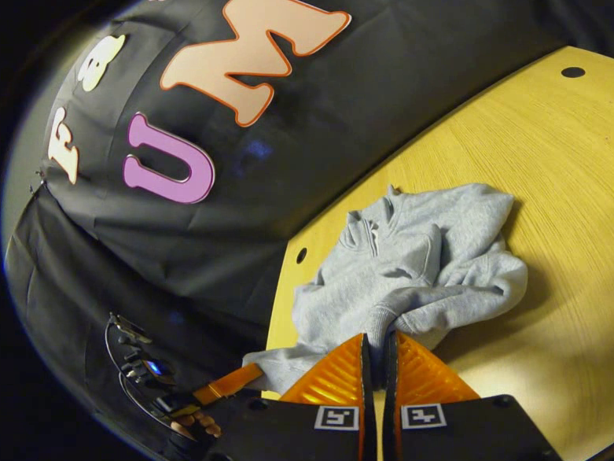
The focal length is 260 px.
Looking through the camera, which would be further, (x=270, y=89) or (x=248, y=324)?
(x=248, y=324)

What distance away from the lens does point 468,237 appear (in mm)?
242

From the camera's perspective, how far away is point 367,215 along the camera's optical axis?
51.6 centimetres

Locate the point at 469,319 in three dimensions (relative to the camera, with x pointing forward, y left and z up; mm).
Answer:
(139, -109, -72)

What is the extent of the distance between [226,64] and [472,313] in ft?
2.066

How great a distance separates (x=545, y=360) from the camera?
12.4 cm

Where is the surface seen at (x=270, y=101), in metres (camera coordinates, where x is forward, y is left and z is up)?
(0.486, 0.101, 0.314)

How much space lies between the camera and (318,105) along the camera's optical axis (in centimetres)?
48.3

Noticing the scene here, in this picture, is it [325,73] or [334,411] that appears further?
[325,73]

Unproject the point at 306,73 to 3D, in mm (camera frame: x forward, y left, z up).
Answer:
(431, 29, 362)

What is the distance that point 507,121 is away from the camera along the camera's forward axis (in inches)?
12.24

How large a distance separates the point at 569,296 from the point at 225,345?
4.055 ft

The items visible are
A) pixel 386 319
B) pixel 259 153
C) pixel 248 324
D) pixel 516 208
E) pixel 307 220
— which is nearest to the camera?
pixel 386 319

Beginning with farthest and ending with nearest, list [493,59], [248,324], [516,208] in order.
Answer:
1. [248,324]
2. [493,59]
3. [516,208]

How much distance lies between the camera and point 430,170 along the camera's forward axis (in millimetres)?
441

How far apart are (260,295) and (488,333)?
852 mm

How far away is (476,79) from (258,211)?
26.66 inches

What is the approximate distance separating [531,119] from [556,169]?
149 millimetres

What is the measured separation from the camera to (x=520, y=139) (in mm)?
272

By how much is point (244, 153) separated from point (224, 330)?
2.806 feet

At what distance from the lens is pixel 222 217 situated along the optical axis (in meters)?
0.718

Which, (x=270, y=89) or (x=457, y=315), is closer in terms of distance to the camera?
(x=457, y=315)

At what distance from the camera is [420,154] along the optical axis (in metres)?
0.492
